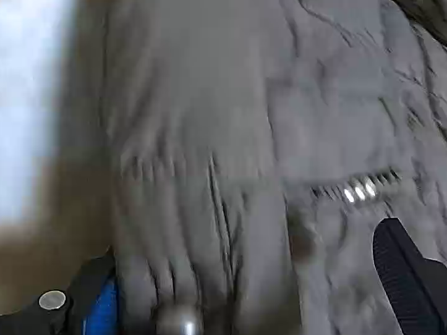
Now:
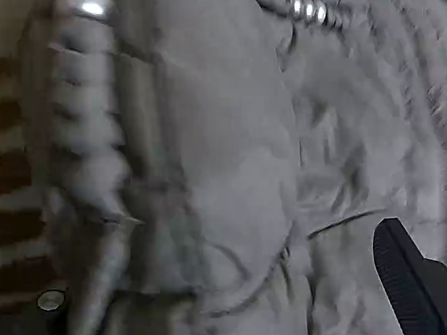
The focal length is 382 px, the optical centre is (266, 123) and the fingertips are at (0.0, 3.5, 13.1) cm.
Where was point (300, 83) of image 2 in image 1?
[347, 272]
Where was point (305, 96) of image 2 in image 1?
[350, 286]
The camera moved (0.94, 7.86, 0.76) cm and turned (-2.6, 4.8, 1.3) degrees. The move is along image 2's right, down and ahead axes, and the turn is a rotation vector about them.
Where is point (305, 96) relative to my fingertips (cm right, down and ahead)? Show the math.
Same point in image 1: (350, 286)
Lens distortion: too large to triangulate
Depth by eye ~ 15.5 cm
Right of the camera = (x - centre x) * depth / focal length = (305 - 266) * 15.5 / 382 = 1.6 cm
Down from the camera = (y - centre y) * depth / focal length = (96 - 123) * 15.5 / 382 = -1.1 cm
From the fingertips = (right, down, depth) - fingertips = (1.6, -1.1, 15.5) - (0.0, 3.5, 13.1) = (1.6, -4.6, 2.4) cm
Would the fingertips close on that exact spot? no
